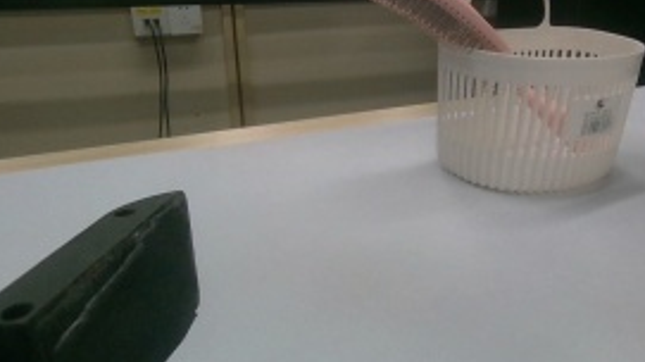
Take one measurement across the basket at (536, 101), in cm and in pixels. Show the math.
Actual span ≈ 13.8 cm
Opposite edges: (439, 55), (626, 108)
Apparent span = √((626 - 439)² + (108 - 55)²) = 194 px
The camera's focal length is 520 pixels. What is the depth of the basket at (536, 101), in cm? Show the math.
Depth = focal length · actual span / apparent span = 520 · 13.8 / 194 = 37.0 cm
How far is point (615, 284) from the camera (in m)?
0.276
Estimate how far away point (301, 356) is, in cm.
22.2
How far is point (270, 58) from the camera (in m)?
1.551
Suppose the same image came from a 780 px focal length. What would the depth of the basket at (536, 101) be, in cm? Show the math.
Depth = focal length · actual span / apparent span = 780 · 13.8 / 194 = 55.5 cm
